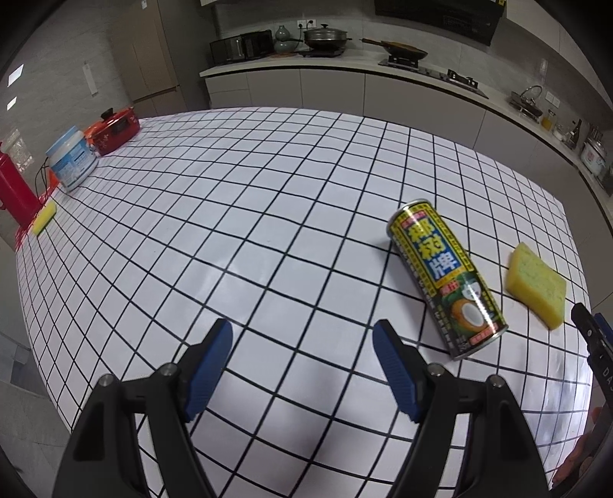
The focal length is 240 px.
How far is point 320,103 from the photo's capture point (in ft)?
4.307

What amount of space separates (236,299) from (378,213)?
0.171m

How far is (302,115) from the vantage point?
39.7cm

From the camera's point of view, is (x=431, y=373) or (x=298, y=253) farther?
(x=298, y=253)

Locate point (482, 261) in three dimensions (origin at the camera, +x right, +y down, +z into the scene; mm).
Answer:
(203, 0, 199)

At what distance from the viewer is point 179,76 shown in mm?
1255

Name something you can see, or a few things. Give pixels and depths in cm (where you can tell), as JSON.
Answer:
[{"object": "red jug", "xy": [15, 192]}, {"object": "yellow rectangular sponge", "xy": [536, 285]}, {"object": "tall metal drink can", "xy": [446, 280], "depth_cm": 15.3}, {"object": "red lidded pot", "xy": [115, 128]}, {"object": "white cloth", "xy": [268, 238], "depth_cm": 23.2}]

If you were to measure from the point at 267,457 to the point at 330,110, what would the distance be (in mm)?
1691

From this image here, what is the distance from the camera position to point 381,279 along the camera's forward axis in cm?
20.0

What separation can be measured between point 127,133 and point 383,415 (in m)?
0.787

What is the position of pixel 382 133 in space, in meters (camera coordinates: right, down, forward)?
(0.146, -0.223, 0.347)

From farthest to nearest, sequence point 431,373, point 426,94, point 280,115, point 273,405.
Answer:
point 426,94, point 280,115, point 273,405, point 431,373

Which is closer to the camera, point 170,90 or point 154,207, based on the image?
point 154,207

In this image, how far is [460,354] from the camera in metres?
0.136

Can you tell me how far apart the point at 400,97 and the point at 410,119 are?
15.7cm

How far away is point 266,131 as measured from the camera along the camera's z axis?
0.369m

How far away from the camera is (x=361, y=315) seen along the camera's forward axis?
0.602 ft

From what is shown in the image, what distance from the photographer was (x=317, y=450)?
0.128 meters
